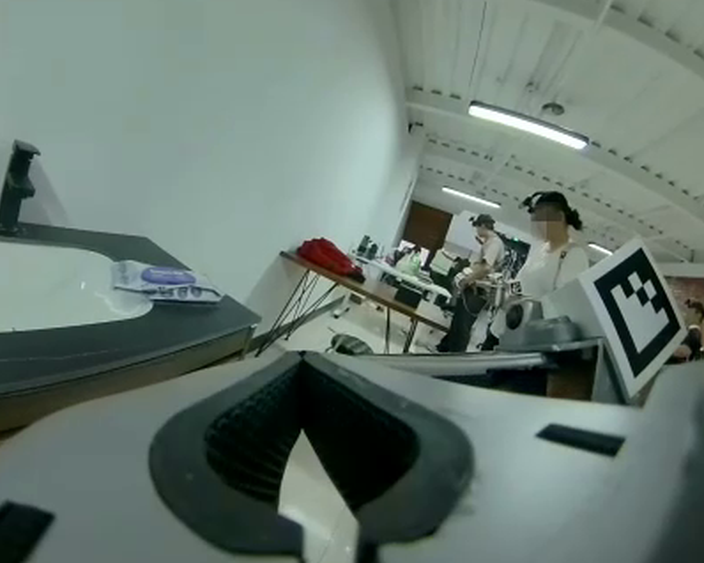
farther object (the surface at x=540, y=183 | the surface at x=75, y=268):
The surface at x=540, y=183
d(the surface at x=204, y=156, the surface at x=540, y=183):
200 inches
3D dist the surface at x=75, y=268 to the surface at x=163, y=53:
23 inches
